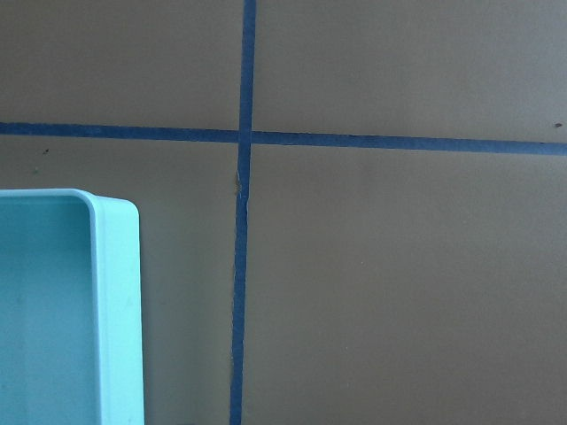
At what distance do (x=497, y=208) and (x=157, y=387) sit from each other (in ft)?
1.064

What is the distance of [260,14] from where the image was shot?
1.098 feet

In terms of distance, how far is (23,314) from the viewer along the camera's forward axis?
335 millimetres

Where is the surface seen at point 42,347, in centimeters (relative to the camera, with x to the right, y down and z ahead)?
(-19.8, 11.2, 33.5)

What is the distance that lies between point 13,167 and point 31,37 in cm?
10.7

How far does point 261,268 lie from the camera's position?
0.343 metres

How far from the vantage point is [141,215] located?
0.339 m

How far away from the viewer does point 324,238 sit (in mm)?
344

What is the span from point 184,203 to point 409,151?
192 mm

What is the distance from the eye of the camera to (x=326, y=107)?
339 millimetres

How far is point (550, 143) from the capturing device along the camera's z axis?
34.5 centimetres

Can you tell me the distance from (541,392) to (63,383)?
1.331ft

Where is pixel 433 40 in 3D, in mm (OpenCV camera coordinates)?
(123, -142, 339)

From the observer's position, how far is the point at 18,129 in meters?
0.334

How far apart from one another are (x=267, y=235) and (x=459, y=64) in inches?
8.44

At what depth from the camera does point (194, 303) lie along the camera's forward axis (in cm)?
34.3

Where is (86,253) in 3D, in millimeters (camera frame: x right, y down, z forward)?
(-162, 35, 334)

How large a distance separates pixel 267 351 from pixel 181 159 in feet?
0.580
